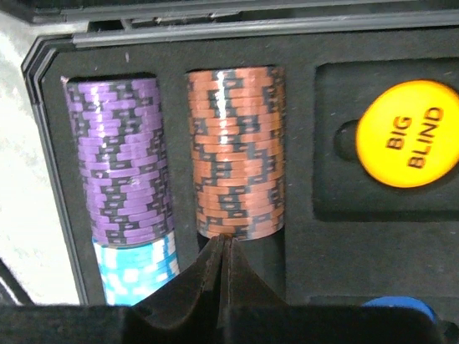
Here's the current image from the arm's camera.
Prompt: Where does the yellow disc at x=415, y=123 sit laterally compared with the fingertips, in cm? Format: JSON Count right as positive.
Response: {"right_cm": 8.4}

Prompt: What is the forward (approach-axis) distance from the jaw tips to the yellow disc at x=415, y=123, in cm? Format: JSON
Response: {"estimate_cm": 4.7}

